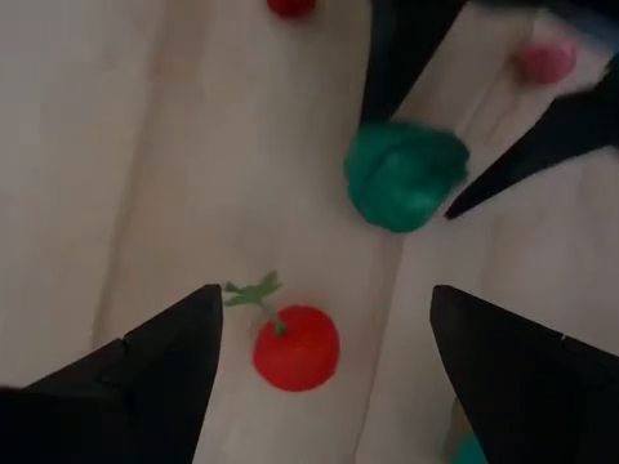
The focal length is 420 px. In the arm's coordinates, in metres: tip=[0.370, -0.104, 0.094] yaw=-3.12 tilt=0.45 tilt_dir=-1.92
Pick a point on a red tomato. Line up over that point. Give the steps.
Red tomato: at (297, 346)
Going straight down, the gripper lands at: (278, 288)
Error right in the image: about 0.005 m
Error up in the image: about -0.023 m
Image right, in the arm's axes = (cos(yaw), sin(yaw)) = (cos(-3.12), sin(-3.12)) = (-1.000, -0.022)
Image up, in the arm's axes = (-sin(yaw), cos(yaw)) = (0.022, -1.000)
Move = error right * image right + error up * image up = 0.005 * (-1.000, -0.022) + (-0.023) * (0.022, -1.000) = (-0.006, 0.023) m
New position = tip + move = (0.370, -0.104) + (-0.006, 0.023) = (0.364, -0.081) m
Distance to move = sqrt((-0.006)^2 + 0.023^2) = 0.024 m
Lined up before the move (within 0.02 m)? 0.024 >= 0.02, so no
